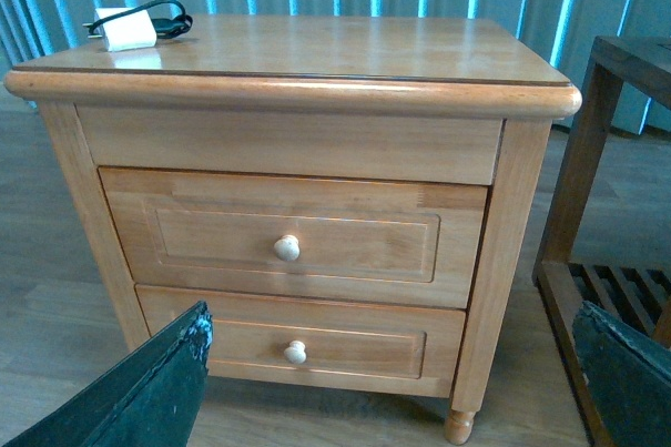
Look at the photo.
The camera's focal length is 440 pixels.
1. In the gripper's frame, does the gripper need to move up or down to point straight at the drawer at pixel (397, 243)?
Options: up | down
down
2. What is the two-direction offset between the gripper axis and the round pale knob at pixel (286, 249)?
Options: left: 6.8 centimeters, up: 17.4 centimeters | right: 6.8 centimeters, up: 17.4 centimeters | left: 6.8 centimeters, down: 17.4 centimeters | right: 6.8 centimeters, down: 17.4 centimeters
left: 6.8 centimeters, down: 17.4 centimeters
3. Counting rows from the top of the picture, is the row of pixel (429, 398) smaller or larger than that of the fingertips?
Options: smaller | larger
larger
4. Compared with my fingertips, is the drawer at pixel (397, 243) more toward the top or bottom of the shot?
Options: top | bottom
top
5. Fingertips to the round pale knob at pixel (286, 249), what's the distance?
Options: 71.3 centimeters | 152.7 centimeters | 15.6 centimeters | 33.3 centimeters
33.3 centimeters
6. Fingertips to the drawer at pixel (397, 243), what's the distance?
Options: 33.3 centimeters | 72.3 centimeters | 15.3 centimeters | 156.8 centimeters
33.3 centimeters
